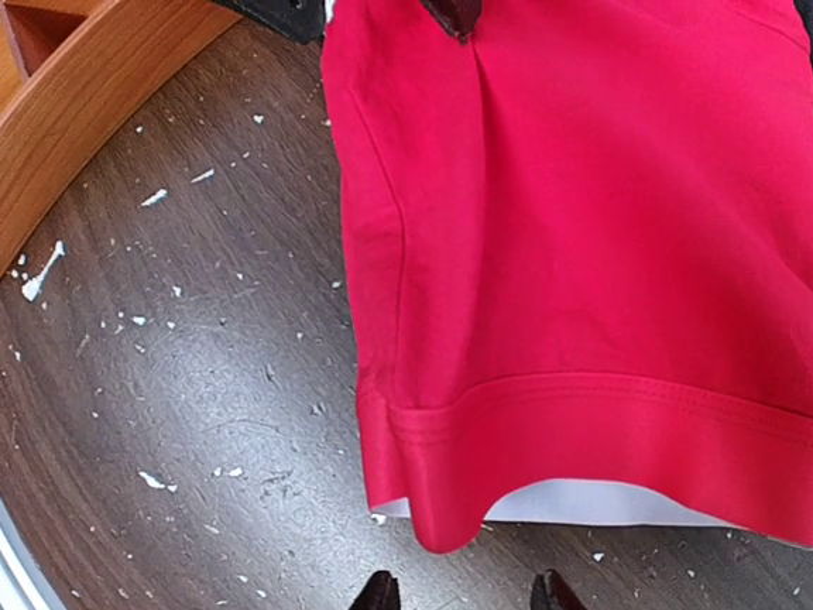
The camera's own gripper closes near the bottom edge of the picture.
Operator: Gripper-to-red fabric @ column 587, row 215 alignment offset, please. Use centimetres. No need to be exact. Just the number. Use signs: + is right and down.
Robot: (+3, -7)
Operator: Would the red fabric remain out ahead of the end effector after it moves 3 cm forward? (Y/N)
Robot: Y.
